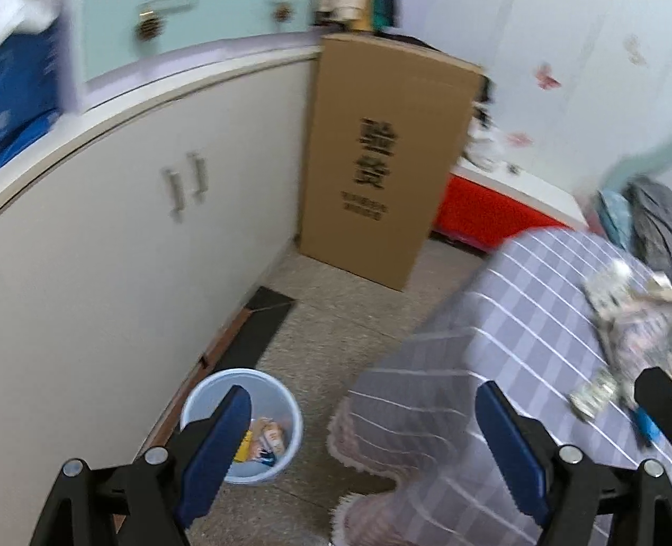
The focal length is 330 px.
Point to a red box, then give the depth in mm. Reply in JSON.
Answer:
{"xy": [486, 212], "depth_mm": 1238}

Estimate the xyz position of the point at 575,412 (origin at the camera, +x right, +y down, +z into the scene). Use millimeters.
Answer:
(189, 107, 188)

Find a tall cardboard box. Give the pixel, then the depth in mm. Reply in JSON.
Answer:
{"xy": [386, 170], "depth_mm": 929}

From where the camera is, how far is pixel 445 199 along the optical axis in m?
1.28

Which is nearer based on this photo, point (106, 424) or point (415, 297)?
point (106, 424)

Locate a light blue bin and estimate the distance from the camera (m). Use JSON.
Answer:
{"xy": [275, 397], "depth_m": 0.678}

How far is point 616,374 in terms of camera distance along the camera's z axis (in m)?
0.20

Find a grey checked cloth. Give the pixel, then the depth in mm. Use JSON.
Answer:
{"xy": [518, 318], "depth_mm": 251}

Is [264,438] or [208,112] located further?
[264,438]

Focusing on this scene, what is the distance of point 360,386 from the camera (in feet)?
1.55

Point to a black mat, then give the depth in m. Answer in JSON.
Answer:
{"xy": [259, 323], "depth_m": 1.049}

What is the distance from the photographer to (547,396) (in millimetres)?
198

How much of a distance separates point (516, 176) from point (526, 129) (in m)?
0.25

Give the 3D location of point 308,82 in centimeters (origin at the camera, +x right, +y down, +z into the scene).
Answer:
(-9.0, -55.8, 83.5)

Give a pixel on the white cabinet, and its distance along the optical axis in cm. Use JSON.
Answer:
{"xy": [121, 265], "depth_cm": 48.2}

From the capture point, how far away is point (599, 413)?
0.19 m

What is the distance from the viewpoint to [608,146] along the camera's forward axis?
105.0 centimetres

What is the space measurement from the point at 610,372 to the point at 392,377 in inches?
9.82

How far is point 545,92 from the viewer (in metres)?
1.07

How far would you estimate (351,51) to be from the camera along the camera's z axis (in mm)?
718

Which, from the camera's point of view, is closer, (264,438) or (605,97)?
(264,438)

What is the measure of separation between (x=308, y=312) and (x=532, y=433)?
41.29 inches

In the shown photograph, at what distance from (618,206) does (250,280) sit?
161.7cm
